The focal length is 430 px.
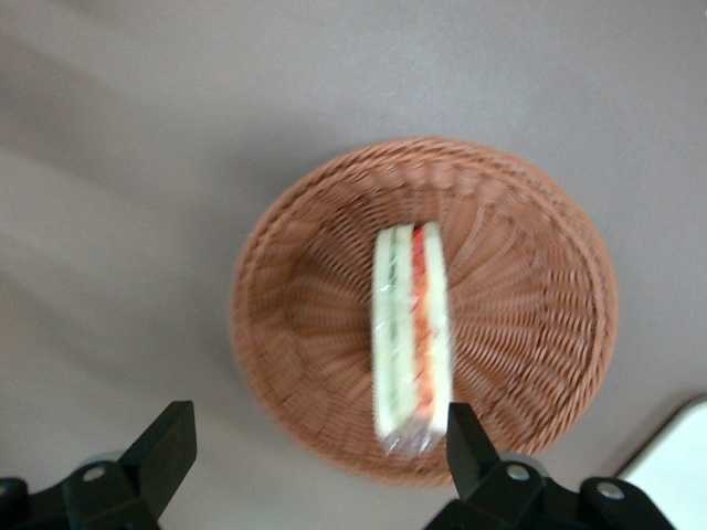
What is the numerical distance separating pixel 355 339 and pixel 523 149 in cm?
20.8

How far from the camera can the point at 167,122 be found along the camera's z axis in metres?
0.344

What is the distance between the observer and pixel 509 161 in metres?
0.283

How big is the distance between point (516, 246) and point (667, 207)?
0.121 metres

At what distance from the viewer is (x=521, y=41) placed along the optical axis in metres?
0.306

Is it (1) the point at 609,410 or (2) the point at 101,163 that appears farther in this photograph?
(1) the point at 609,410

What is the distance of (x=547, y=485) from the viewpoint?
102mm

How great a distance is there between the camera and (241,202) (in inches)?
14.18

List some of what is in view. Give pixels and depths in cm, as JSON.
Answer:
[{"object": "tray", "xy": [676, 458], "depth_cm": 40.6}, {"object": "sandwich", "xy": [412, 331], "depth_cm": 28.8}]

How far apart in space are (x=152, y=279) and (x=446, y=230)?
0.265 meters

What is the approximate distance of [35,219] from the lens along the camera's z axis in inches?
14.92

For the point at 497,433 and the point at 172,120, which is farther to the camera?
the point at 497,433

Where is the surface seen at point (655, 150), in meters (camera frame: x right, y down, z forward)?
(0.227, -0.091, 0.323)

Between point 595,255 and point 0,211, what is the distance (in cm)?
49.2

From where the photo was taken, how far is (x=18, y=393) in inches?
17.36

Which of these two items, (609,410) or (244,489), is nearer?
(609,410)

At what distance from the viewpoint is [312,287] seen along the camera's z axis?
0.367 m

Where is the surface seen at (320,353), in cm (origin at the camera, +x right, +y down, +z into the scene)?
(-3.2, 7.5, 38.7)
